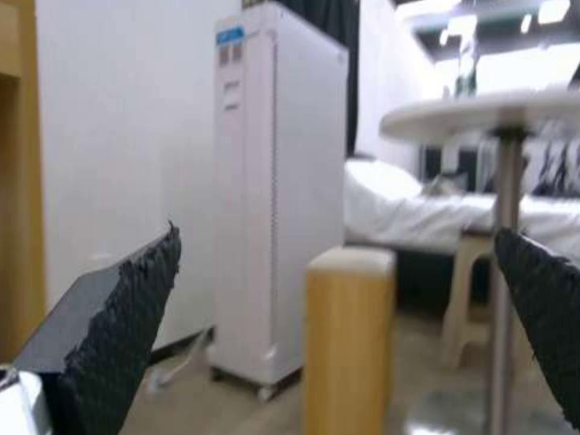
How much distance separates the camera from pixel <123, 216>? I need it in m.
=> 1.579 m.
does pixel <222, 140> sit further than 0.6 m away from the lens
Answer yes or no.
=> Yes.
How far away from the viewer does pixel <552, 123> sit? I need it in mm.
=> 965 mm.
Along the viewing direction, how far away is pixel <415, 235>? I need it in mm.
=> 2326 mm.
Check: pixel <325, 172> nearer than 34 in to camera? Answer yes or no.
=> No.
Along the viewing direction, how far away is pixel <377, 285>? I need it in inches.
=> 42.5 in.
